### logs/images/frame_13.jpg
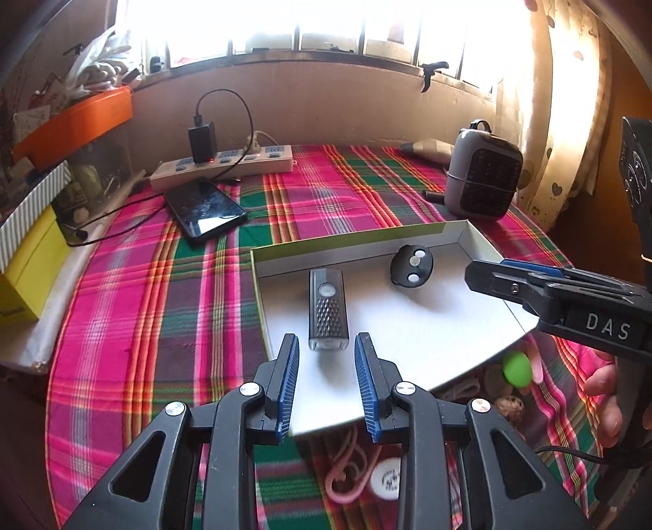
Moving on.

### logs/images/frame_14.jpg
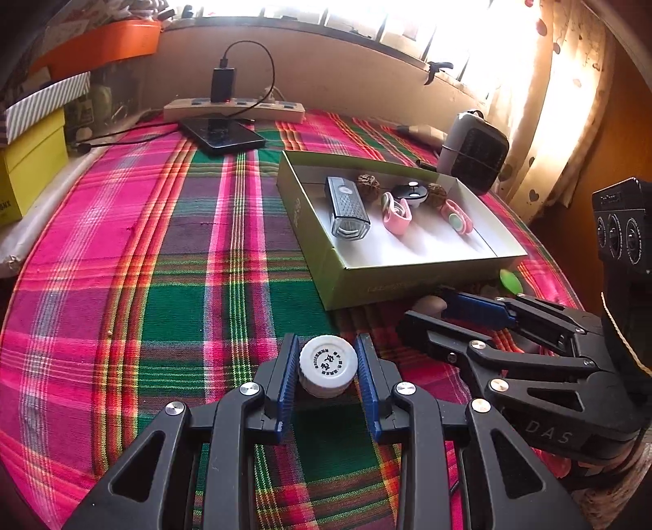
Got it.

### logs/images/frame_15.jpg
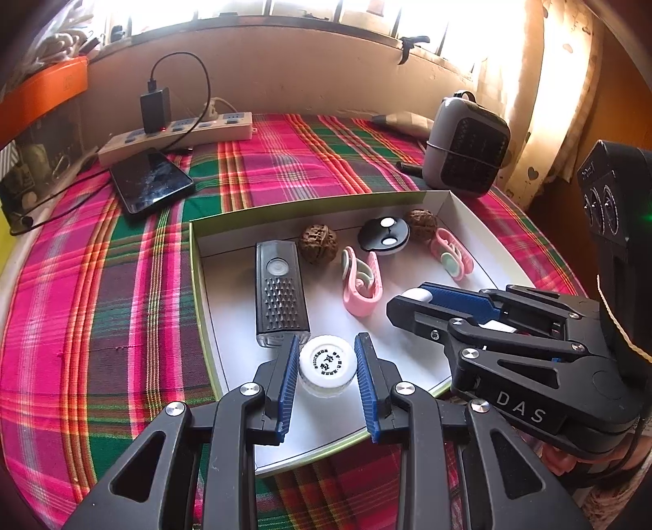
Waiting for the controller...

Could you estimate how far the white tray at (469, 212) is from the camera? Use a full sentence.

In camera coordinates, the white tray at (469, 212) has a depth of 21.4 centimetres.

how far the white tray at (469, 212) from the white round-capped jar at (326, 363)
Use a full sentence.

The straight-line distance between the white tray at (469, 212) and the white round-capped jar at (326, 363) is 20.5 centimetres.

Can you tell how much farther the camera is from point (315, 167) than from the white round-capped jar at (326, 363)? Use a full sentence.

The depth offset of point (315, 167) relative to the white round-capped jar at (326, 363) is 16.8 centimetres.

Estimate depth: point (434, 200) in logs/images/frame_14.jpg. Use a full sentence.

Point (434, 200) in logs/images/frame_14.jpg sits 27.0 centimetres from the camera.

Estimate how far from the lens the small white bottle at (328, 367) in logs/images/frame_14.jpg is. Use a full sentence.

Seen from the camera, the small white bottle at (328, 367) in logs/images/frame_14.jpg lies at a depth of 10.7 centimetres.

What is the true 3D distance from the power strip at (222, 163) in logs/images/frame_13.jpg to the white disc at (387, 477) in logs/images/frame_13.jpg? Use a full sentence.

Measured point to point, the power strip at (222, 163) in logs/images/frame_13.jpg and the white disc at (387, 477) in logs/images/frame_13.jpg are 44.4 centimetres apart.

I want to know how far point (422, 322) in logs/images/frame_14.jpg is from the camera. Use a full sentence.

Seen from the camera, point (422, 322) in logs/images/frame_14.jpg lies at a depth of 12.0 centimetres.

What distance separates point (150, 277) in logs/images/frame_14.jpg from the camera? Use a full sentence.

Seen from the camera, point (150, 277) in logs/images/frame_14.jpg lies at a depth of 13.0 centimetres.

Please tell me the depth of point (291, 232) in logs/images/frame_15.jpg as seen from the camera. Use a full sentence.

The estimated depth of point (291, 232) in logs/images/frame_15.jpg from the camera is 18.6 centimetres.

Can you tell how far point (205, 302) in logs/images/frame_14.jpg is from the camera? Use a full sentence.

The camera depth at point (205, 302) in logs/images/frame_14.jpg is 13.2 centimetres.

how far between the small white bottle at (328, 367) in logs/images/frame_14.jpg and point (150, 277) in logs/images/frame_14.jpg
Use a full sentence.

The vector from the small white bottle at (328, 367) in logs/images/frame_14.jpg to point (150, 277) in logs/images/frame_14.jpg has a length of 12.0 centimetres.

